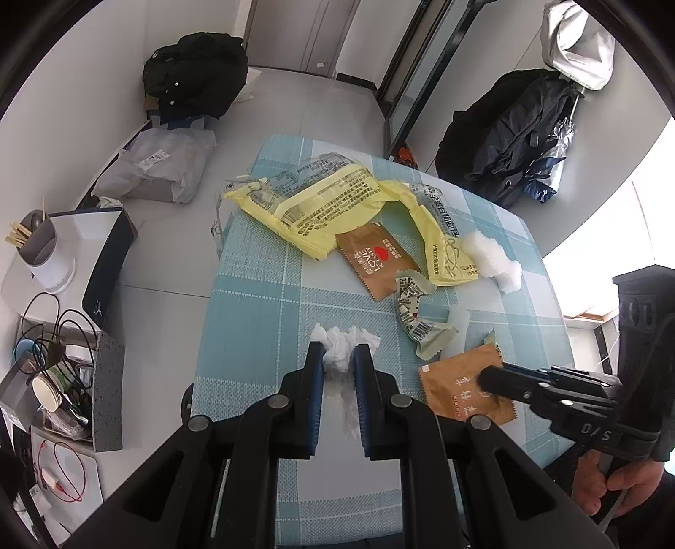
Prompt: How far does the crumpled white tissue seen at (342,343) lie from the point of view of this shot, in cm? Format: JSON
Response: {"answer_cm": 12.0}

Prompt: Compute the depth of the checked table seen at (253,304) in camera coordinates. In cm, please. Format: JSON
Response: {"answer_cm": 16.6}

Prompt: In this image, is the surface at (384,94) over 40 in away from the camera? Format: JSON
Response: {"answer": true}

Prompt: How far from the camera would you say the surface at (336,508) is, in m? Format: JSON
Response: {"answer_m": 0.116}

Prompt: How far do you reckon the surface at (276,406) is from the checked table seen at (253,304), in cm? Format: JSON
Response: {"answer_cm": 10.1}

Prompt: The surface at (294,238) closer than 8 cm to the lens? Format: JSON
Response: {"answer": false}

